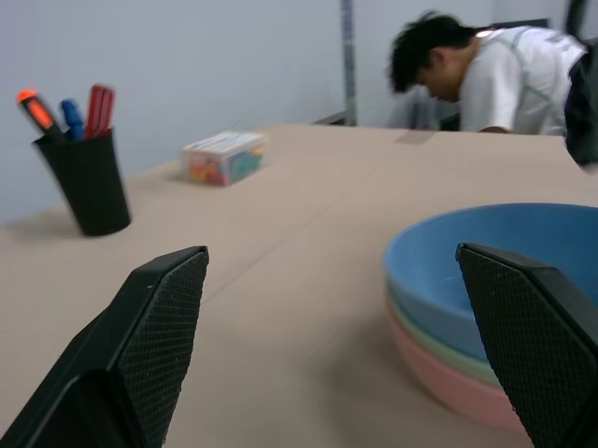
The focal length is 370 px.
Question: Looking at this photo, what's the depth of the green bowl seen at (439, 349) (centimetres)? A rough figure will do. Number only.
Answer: 17

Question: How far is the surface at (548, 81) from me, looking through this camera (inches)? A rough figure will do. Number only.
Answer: 38

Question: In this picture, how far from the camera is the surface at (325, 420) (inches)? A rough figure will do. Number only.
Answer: 8

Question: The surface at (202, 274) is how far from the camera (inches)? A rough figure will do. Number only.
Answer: 4

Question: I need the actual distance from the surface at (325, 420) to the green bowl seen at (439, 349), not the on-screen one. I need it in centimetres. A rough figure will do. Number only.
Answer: 8

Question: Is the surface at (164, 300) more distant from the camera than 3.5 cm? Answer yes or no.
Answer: yes

